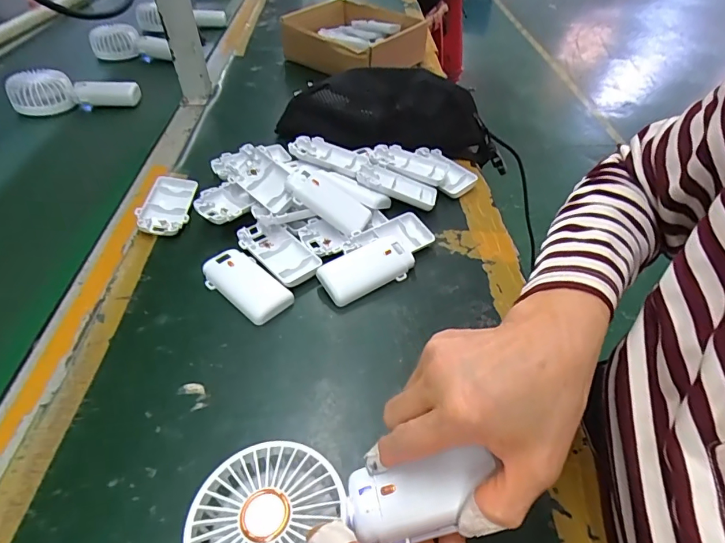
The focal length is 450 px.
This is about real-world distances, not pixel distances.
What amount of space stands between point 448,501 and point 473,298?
21.3 centimetres

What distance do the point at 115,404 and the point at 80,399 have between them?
0.028 metres

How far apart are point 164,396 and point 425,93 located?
452 millimetres

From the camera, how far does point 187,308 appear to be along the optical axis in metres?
0.403

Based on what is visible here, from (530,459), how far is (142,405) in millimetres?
274

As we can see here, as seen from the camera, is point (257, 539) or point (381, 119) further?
point (381, 119)

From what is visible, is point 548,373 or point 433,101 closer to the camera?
point 548,373

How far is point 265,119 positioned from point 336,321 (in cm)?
46.0

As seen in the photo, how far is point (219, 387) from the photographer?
13.64 inches

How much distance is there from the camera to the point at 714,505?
186 mm

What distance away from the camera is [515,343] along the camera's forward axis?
0.231 meters

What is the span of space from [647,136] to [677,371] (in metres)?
0.187

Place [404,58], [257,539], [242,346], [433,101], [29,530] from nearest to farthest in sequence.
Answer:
[257,539] < [29,530] < [242,346] < [433,101] < [404,58]

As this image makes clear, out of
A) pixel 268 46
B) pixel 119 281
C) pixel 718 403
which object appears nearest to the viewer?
pixel 718 403

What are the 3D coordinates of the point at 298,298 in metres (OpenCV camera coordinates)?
(-0.059, 0.026, 0.415)

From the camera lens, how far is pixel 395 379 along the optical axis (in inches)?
13.95

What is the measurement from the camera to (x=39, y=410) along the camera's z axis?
1.069 feet

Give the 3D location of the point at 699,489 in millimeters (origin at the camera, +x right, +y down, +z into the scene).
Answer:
(145, 94, 192)

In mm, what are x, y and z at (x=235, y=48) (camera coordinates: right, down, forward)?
(-264, -462, 924)

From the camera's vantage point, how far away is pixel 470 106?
583mm

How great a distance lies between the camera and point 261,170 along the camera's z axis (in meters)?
0.494

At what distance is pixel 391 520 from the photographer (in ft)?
0.777
